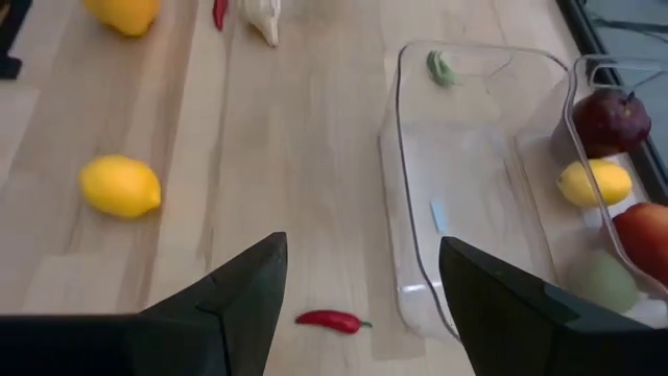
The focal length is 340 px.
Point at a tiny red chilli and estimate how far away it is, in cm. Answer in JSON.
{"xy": [341, 322], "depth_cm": 28.4}
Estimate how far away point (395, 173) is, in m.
0.36
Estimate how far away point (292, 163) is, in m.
0.35
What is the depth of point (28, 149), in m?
0.32
